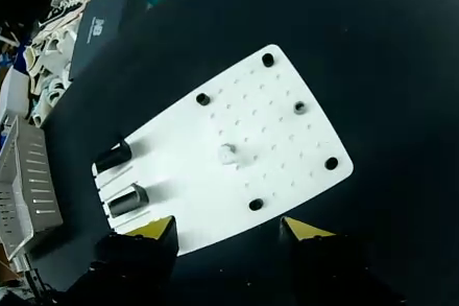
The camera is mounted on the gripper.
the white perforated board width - 16.0 centimeters.
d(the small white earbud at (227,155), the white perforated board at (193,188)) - 5.4 centimeters.
